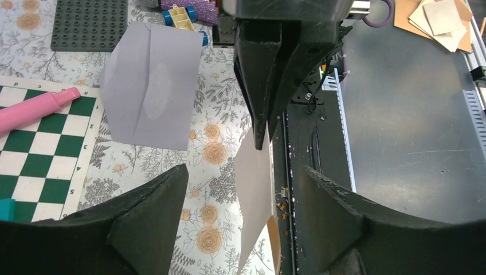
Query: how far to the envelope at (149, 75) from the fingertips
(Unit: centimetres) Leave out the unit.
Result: 35.6
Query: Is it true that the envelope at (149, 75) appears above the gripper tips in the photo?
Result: yes
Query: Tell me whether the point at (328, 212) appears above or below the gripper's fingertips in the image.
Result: below
